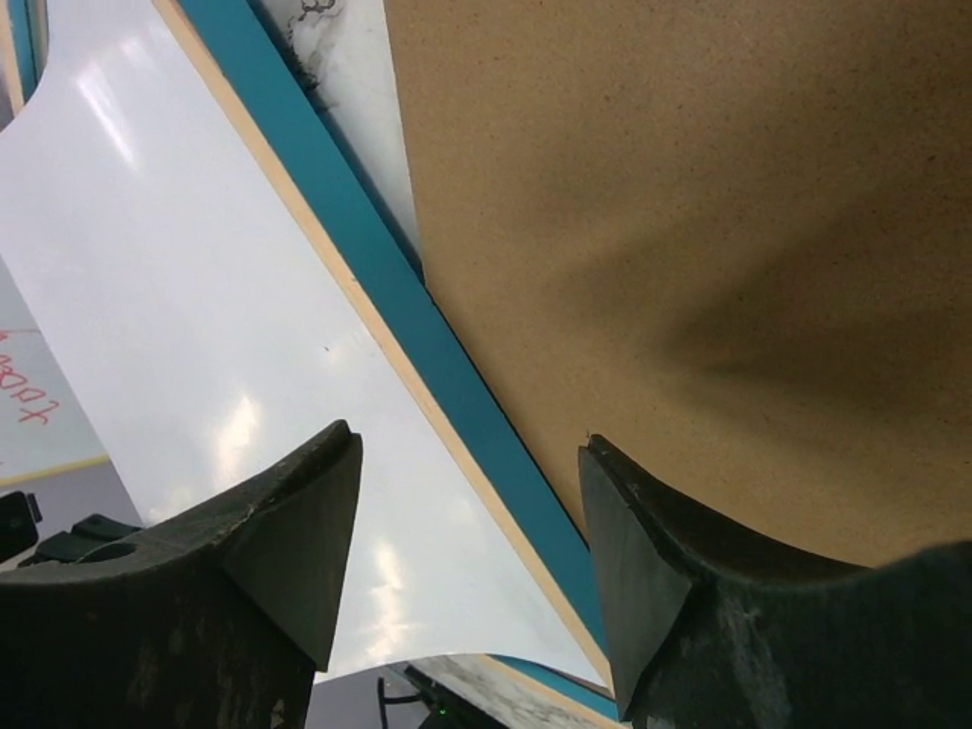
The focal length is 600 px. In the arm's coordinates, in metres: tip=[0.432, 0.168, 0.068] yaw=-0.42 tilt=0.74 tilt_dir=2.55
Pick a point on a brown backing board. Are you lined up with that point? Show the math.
Brown backing board: pixel (696, 208)
Going straight down, the gripper lands at: (580, 351)
Offset right in the image ~ 0.025 m
Offset up in the image ~ 0.055 m
Image right, in the arm's axes = (cos(yaw), sin(yaw)) = (cos(-0.42), sin(-0.42)) = (0.913, -0.408)
Image up, in the arm's axes = (-sin(yaw), cos(yaw)) = (0.408, 0.913)
Move = offset right * image right + offset up * image up = 0.025 * (0.913, -0.408) + 0.055 * (0.408, 0.913) = (0.045, 0.040) m
New position = tip + move = (0.432, 0.168) + (0.045, 0.040) = (0.477, 0.208) m
Length of the move = sqrt(0.045**2 + 0.040**2) = 0.060 m
Lined up (within 0.02 m)? 0.060 >= 0.02, so no
